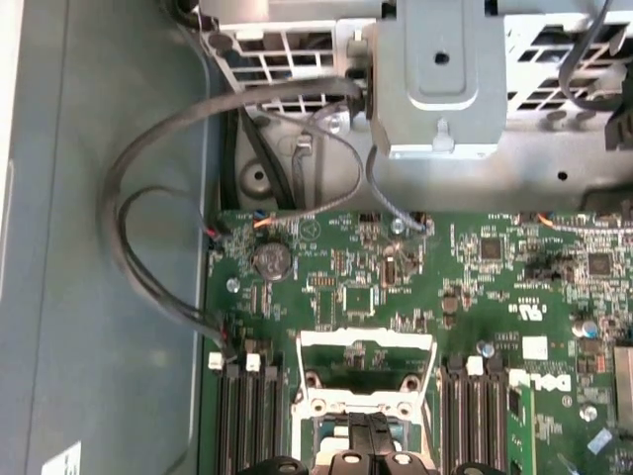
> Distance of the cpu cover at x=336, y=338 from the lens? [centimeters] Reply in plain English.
22.0cm from the camera.
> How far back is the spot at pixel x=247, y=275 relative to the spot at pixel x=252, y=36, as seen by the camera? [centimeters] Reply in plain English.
It's 6.5cm deeper.
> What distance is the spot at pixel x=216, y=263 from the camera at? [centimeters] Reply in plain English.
Roughly 23.2cm from the viewpoint.
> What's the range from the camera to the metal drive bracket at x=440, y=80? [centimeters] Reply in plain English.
Approximately 14.8cm.
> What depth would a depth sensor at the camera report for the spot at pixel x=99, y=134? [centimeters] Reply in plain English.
13.4cm from the camera.
